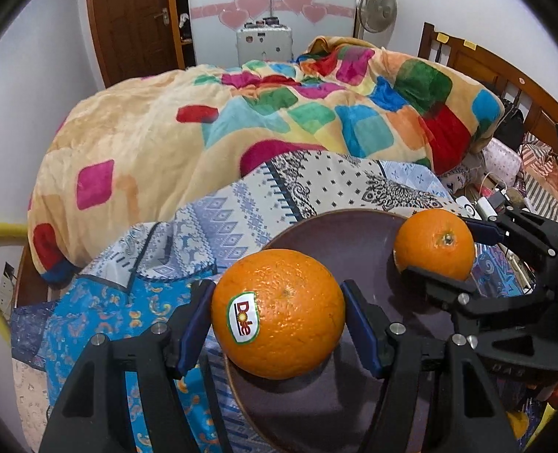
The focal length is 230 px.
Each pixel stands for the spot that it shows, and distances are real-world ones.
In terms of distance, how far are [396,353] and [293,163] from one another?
242 mm

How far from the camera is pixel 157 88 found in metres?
0.496

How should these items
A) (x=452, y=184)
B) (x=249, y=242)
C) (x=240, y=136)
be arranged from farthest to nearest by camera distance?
(x=452, y=184) > (x=240, y=136) > (x=249, y=242)

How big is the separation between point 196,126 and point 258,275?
0.347 metres

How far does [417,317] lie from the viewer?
0.135 metres

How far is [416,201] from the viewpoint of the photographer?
0.727 feet

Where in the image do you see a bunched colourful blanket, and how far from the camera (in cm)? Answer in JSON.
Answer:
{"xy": [279, 110], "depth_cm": 40.5}

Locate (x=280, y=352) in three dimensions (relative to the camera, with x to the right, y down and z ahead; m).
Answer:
(0.001, 0.049, 0.078)

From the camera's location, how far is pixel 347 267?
0.536ft

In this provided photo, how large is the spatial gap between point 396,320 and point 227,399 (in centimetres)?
12.8

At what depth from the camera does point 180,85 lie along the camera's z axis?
1.638 feet

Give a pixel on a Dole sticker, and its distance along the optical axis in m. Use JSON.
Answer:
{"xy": [243, 318], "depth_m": 0.082}

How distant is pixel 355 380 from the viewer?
0.373ft

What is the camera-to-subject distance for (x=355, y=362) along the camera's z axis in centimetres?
12.1

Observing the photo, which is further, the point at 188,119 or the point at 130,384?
the point at 188,119

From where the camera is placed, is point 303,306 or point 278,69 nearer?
point 303,306

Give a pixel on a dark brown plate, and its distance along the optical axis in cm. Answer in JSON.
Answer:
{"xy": [337, 238], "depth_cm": 17.2}

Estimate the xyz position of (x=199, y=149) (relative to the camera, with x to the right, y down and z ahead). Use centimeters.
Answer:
(-12.6, -12.1, 32.8)

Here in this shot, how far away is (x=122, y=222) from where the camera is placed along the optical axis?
27.7 centimetres

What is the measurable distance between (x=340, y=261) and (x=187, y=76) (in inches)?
27.59

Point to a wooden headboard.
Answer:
(499,76)
